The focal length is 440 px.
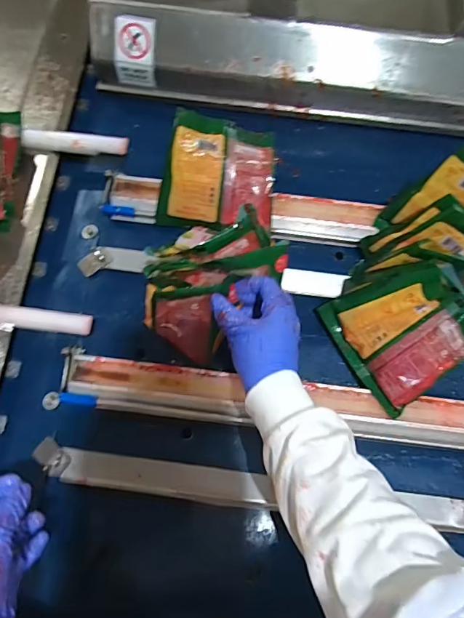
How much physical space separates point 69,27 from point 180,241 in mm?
382

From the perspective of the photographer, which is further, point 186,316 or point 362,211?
point 362,211

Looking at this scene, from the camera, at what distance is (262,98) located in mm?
620

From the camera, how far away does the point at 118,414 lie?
49.7 cm

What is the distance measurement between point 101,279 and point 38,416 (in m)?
0.178

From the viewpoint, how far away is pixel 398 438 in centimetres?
49.0

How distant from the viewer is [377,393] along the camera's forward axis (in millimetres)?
493

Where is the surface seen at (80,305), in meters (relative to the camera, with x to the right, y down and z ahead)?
(-0.186, -0.004, 0.540)

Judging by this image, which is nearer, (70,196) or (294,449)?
(294,449)

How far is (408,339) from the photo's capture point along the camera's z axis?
1.573 ft

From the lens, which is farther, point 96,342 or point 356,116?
point 356,116

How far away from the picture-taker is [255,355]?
412 mm

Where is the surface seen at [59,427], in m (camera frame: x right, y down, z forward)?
(-0.194, 0.133, 0.495)

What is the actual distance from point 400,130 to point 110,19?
16.49 inches

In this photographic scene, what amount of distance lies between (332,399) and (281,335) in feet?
0.408

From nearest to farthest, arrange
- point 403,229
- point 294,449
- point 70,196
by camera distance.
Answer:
point 294,449 → point 403,229 → point 70,196

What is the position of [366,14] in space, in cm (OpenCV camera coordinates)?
(17.4, -38.0, 56.8)

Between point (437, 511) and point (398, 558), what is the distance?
214 mm

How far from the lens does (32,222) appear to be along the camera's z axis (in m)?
0.542

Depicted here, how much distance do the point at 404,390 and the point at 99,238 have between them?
0.411 metres

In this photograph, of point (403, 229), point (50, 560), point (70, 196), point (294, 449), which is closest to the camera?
point (294, 449)

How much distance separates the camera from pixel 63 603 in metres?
0.441

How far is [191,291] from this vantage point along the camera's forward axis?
0.453 meters
